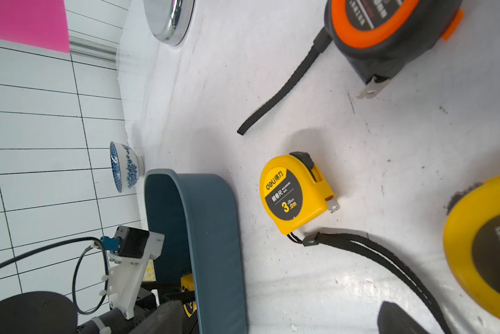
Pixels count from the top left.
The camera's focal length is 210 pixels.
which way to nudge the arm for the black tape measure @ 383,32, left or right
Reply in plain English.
Aligning the TCP with the black tape measure @ 383,32 requires a shift to the right.
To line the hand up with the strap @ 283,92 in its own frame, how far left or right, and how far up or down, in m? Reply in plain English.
To center the strap @ 283,92 on the tool axis, the gripper moves 0.001m to the right and 0.077m up.
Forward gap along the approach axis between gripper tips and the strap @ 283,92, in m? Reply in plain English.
The strap @ 283,92 lies ahead of the gripper tips, along the gripper axis, by 0.135m.
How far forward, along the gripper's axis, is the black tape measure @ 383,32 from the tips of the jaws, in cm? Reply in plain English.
The remaining forward travel before the fingers are even with the black tape measure @ 383,32 is 5.1cm.
